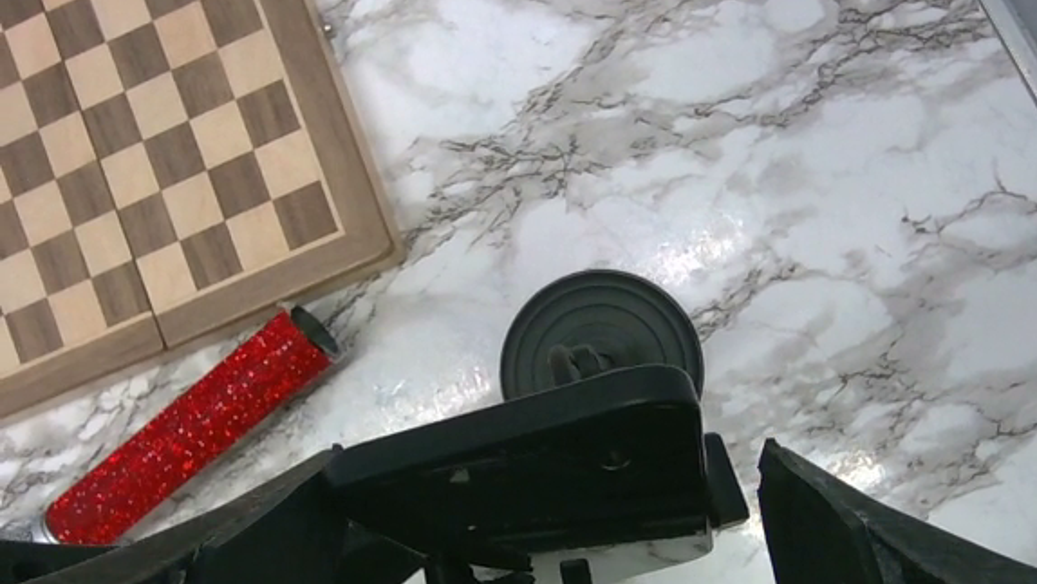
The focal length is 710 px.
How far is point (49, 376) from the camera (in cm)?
40.7
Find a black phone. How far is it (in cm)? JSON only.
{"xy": [524, 452], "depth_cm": 13.1}
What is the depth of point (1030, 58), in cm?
38.8
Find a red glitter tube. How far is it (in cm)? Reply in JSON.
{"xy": [190, 425], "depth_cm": 38.5}
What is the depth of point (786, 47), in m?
0.39
